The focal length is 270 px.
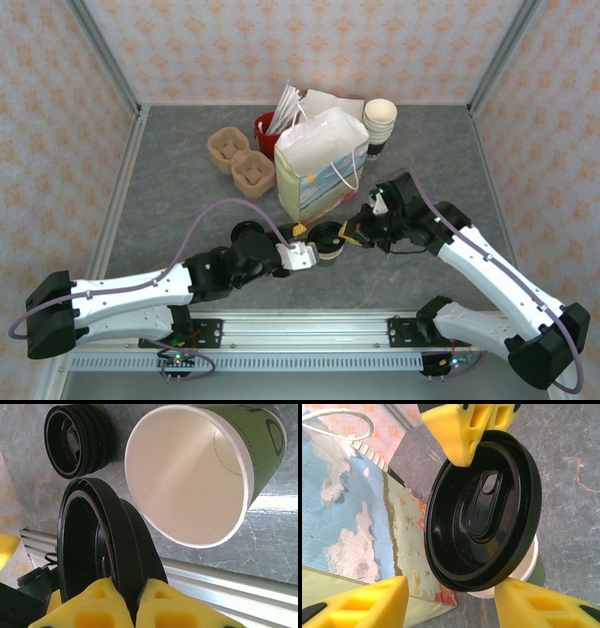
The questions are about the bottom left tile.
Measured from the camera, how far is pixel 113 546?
8.7 cm

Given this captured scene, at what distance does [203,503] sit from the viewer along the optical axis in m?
0.21

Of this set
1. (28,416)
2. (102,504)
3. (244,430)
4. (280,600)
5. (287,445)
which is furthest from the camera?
(28,416)

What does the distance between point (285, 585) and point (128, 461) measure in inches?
7.77

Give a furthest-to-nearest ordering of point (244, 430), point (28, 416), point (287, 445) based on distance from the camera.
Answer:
point (28, 416) > point (287, 445) > point (244, 430)

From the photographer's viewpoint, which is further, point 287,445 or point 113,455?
point 113,455

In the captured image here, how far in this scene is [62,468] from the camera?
0.35 metres

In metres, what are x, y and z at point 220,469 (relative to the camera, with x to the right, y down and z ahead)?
(0.066, -0.043, 0.251)

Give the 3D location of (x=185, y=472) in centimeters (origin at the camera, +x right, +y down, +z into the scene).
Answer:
(3.0, -3.6, 22.3)

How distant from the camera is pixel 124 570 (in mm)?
84

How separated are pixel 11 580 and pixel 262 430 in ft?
2.50

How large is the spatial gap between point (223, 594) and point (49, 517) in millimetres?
400

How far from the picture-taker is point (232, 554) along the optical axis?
0.977ft

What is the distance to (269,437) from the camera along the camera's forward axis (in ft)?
0.57

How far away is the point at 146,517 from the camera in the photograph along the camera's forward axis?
19.4 centimetres

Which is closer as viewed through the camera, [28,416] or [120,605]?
[120,605]

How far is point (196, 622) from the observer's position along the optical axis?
7.1 cm

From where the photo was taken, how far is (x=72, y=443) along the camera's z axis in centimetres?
33.7

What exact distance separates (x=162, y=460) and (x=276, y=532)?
13.1cm

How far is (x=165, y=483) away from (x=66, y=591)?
10.3 cm

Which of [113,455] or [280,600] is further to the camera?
[113,455]

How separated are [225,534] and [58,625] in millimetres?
113

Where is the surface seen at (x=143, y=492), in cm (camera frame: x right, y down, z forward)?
(-0.4, -1.7, 19.5)
